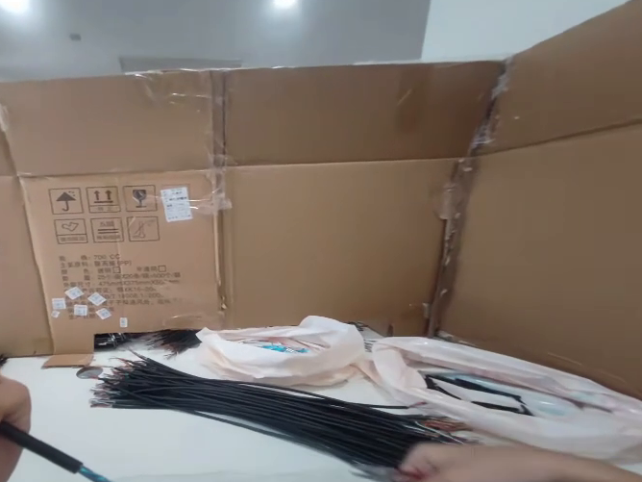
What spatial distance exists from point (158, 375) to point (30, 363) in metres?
0.298

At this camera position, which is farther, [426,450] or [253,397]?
[253,397]

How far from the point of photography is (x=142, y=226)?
0.531 m

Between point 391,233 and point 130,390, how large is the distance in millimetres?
672

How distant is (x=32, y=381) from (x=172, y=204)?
1.702 ft

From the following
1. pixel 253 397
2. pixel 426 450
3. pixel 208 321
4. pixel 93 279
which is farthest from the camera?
pixel 208 321

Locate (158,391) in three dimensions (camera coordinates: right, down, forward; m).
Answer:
(-0.241, 0.320, 0.404)

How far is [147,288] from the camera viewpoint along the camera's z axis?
54.9cm

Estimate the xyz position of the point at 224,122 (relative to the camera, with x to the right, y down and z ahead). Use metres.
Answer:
(-0.169, -0.283, 0.564)

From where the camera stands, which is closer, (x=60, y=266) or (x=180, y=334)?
(x=60, y=266)

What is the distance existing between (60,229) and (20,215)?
0.087 meters

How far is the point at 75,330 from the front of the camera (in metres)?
0.491

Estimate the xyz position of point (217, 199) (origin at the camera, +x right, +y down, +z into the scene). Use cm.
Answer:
(-19.1, -11.1, 58.5)

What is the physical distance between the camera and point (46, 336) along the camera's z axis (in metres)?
0.463

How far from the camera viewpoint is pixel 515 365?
653 mm

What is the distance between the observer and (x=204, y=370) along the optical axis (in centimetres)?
51.5

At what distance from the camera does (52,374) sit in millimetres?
402

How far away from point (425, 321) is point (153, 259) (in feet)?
2.232

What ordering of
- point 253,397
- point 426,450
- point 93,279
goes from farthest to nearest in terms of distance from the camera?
point 93,279 > point 253,397 > point 426,450

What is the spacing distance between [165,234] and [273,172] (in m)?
0.268

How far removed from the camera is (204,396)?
412 mm

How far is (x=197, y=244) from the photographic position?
22.83 inches
